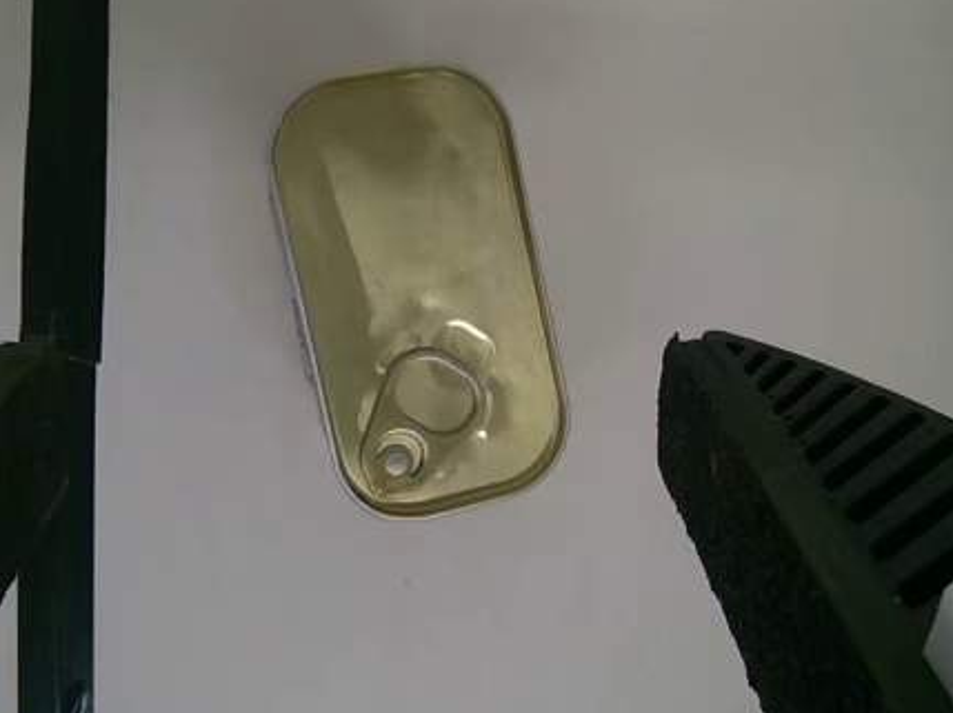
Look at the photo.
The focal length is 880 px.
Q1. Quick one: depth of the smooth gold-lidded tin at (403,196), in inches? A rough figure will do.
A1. 8in

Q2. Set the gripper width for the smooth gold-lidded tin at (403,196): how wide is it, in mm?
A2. 55mm

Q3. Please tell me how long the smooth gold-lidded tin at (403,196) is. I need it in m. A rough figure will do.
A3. 0.10m

